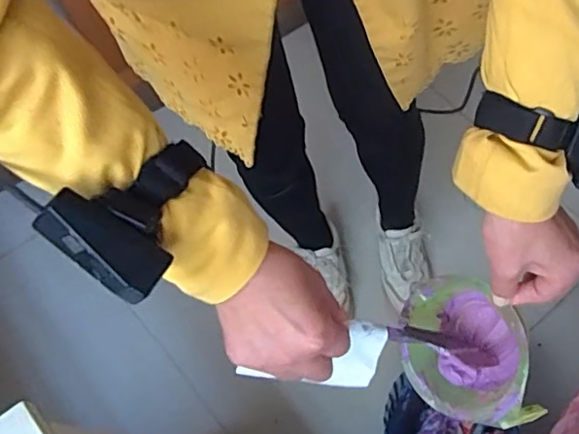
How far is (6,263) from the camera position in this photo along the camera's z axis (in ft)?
4.071

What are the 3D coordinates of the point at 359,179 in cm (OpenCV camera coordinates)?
(14.0, -7.2, 109.9)

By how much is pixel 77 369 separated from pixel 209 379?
257mm

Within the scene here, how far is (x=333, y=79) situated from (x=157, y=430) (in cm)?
69.8

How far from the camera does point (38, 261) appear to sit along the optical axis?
1216 millimetres

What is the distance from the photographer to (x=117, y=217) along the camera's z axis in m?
0.347

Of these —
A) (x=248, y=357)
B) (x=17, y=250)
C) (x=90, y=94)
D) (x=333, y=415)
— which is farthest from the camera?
(x=17, y=250)

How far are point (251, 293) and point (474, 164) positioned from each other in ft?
0.584

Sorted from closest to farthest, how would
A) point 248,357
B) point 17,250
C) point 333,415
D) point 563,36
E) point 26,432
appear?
point 563,36 < point 248,357 < point 26,432 < point 333,415 < point 17,250

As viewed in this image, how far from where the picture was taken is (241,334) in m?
0.401

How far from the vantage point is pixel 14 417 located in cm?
58.0

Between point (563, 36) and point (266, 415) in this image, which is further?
point (266, 415)

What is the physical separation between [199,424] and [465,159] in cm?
81.3

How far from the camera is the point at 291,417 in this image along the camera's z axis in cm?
103.3

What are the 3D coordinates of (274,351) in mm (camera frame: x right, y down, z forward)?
(-9, 93, 396)

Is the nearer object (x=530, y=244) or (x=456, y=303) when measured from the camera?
(x=530, y=244)

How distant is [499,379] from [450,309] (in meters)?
0.084

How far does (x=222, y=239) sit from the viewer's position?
382 millimetres

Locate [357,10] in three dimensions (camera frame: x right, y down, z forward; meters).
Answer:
(0.070, -0.206, 0.580)

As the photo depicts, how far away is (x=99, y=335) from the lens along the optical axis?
45.22 inches

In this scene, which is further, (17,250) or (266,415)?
(17,250)

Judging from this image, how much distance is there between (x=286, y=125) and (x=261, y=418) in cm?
55.7

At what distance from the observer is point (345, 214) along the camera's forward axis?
1.149m
